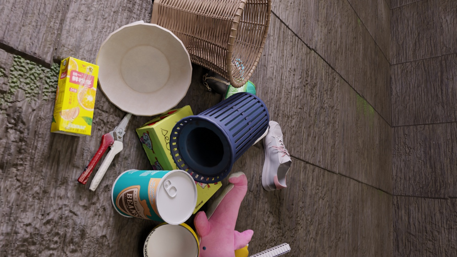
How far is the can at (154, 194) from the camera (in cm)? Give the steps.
Opposite edges: (112, 187), (196, 200)
Physical size across the line of sight ≈ 17.0 cm
Size in pixels = √((196 − 112)² + (200 − 187)²) = 85 px
Focal length ≈ 330 px
Depth = focal length × physical size / size in pixels = 330 × 17.0 / 85 = 66.0 cm
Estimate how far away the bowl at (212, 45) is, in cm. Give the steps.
Opposite edges: (181, 40), (235, 40)
Physical size across the line of sight ≈ 14.0 cm
Size in pixels = 235 − 181 = 54 px
Depth = focal length × physical size / size in pixels = 330 × 14.0 / 54 = 85.6 cm
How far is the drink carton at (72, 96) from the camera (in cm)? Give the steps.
Opposite edges: (81, 60), (70, 135)
Physical size across the line of sight ≈ 13.7 cm
Size in pixels = √((81 − 70)² + (135 − 60)²) = 76 px
Depth = focal length × physical size / size in pixels = 330 × 13.7 / 76 = 59.5 cm
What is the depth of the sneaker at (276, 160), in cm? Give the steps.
Opposite edges: (274, 121), (270, 190)
Physical size across the line of sight ≈ 23.1 cm
Size in pixels = √((274 − 270)² + (190 − 121)²) = 69 px
Depth = focal length × physical size / size in pixels = 330 × 23.1 / 69 = 110.5 cm
